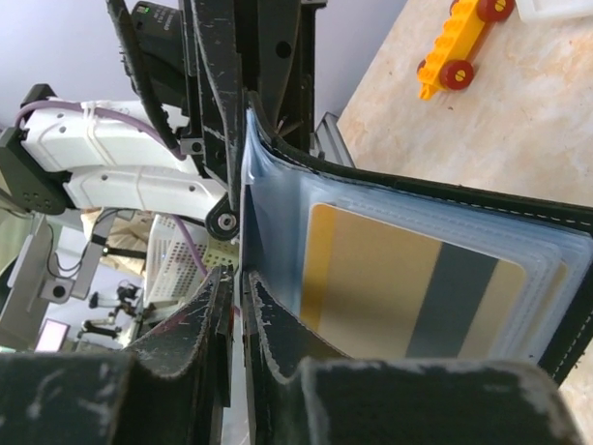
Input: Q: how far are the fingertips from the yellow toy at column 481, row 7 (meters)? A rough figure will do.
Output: about 0.37 m
